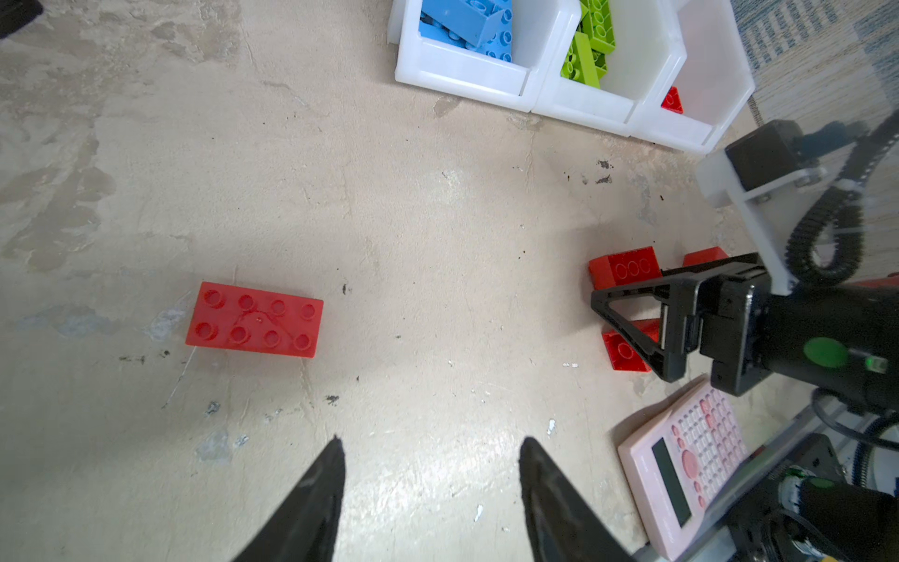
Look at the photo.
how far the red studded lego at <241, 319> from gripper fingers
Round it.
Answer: Roughly 13 cm
